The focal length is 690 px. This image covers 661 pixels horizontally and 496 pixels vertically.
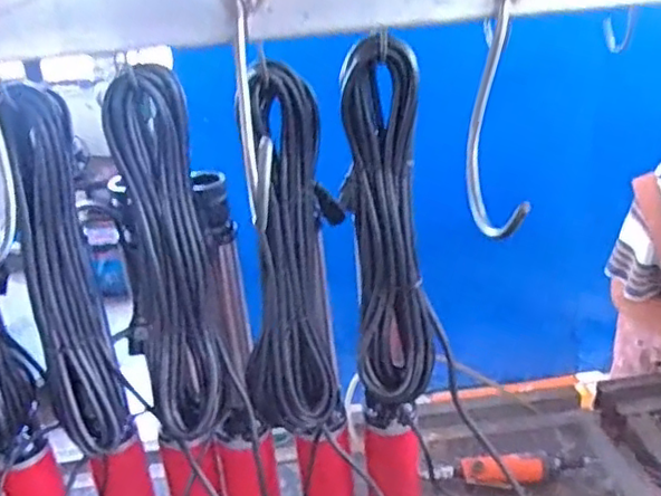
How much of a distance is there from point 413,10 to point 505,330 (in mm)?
2208

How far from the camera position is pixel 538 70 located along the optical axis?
2.355 metres

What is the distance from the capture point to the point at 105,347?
67.0 centimetres

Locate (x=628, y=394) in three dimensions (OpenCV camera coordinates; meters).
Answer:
(0.545, 0.269, 1.262)

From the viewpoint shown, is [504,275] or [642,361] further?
[504,275]

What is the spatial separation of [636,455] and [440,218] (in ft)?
3.490

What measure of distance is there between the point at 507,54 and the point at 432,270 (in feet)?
2.525

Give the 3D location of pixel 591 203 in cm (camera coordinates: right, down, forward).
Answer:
(88.5, -15.0, 234.1)

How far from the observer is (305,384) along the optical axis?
0.669 m

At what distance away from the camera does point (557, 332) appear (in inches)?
93.45

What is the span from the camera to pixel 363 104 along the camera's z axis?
1.957ft

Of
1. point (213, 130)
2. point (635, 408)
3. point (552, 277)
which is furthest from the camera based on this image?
point (552, 277)

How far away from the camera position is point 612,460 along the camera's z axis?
105.5 centimetres

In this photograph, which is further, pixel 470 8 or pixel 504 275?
pixel 504 275

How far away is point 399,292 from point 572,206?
6.241 feet

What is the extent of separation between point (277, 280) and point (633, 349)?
3.306 ft

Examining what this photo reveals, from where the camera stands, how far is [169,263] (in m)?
0.615

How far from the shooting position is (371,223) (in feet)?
2.082

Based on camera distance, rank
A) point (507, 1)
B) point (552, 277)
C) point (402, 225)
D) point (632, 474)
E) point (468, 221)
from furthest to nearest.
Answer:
point (552, 277)
point (468, 221)
point (632, 474)
point (402, 225)
point (507, 1)

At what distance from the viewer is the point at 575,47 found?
2.254 meters

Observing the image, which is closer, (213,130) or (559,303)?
(213,130)

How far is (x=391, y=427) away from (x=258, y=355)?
34.0 cm

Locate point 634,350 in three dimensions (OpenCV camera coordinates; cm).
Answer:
(60.8, 20.4, 137.8)
